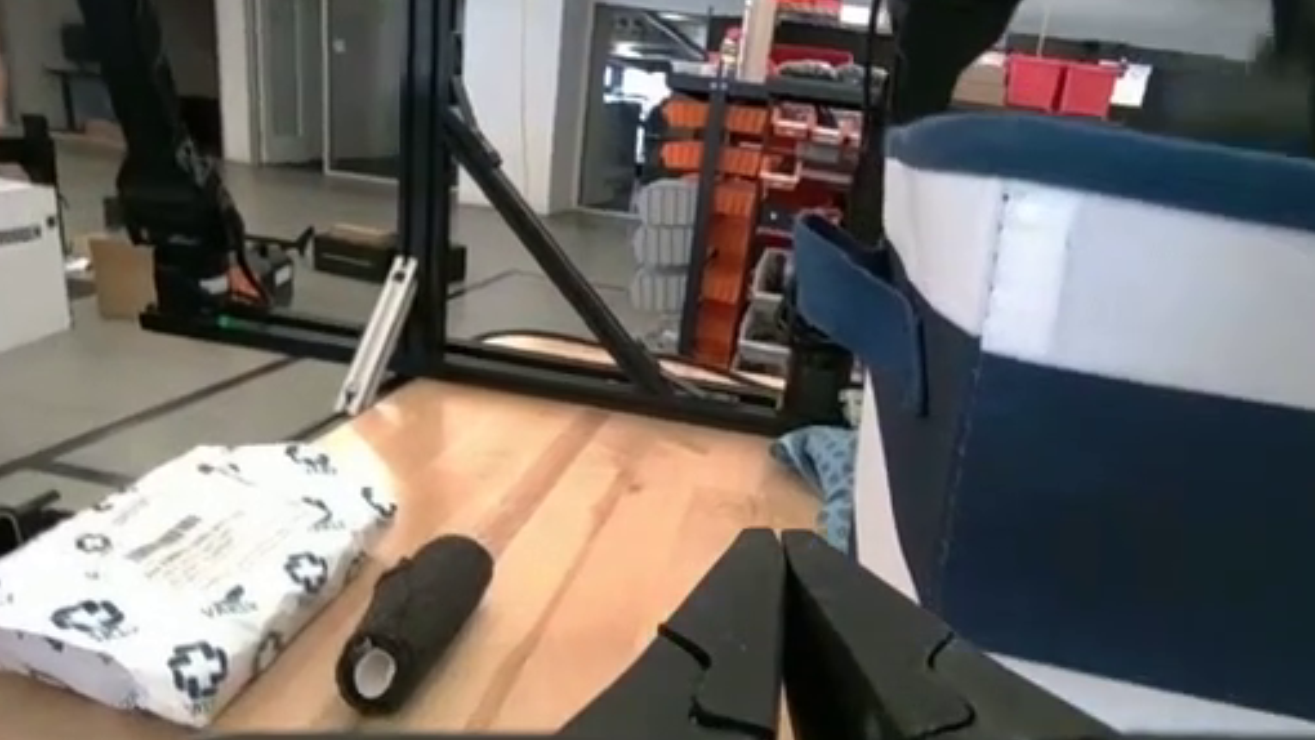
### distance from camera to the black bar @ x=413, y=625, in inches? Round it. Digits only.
15

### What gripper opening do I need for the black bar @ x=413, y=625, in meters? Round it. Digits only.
0.04

